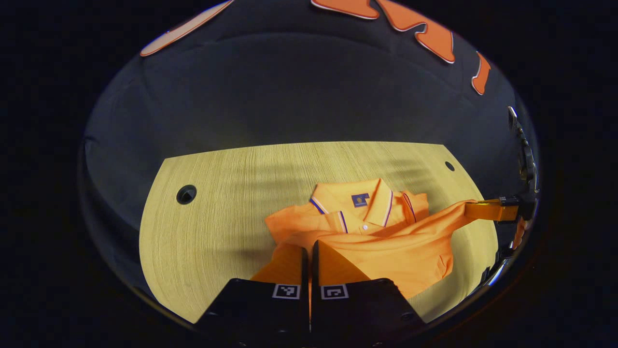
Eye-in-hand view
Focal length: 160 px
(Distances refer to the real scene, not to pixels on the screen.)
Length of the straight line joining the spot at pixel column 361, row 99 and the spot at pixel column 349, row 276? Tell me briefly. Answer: Roughly 0.363 m in a straight line.
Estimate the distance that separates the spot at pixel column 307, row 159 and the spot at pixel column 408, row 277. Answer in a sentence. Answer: I get 0.370 m.
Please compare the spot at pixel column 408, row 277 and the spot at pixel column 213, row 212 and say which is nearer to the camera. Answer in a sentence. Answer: It looks like the spot at pixel column 408, row 277 is nearer.
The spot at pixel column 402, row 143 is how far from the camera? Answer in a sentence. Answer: That's 0.500 m.
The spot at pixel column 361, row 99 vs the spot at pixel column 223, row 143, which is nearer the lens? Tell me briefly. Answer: The spot at pixel column 361, row 99, it seems.
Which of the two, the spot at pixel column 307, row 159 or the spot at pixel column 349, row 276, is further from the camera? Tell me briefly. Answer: Probably the spot at pixel column 307, row 159.
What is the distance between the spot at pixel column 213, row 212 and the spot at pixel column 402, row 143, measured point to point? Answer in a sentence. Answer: I'd say 0.639 m.
